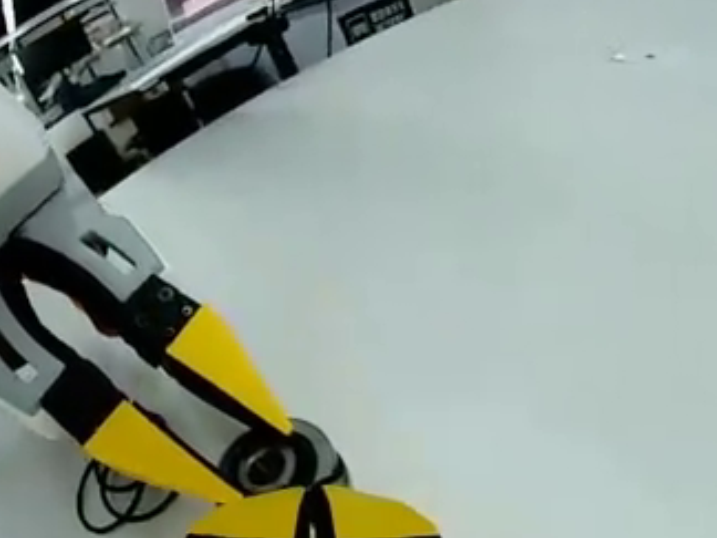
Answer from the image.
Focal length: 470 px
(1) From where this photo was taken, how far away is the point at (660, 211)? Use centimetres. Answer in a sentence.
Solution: Looking through the camera, the point at (660, 211) is about 19.4 centimetres away.
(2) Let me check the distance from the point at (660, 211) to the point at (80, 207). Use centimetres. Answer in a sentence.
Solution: The 3D distance between the point at (660, 211) and the point at (80, 207) comes to 25.7 centimetres.
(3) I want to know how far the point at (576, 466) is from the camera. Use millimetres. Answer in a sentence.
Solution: The camera sees the point at (576, 466) at a depth of 125 millimetres.
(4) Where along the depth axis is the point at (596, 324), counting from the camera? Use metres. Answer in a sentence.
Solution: The distance from the camera to the point at (596, 324) is 0.162 metres.
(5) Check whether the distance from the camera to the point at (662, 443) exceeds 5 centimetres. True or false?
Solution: True.
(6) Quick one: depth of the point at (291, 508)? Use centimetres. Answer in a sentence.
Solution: The z-distance from the camera to the point at (291, 508) is 9.1 centimetres.
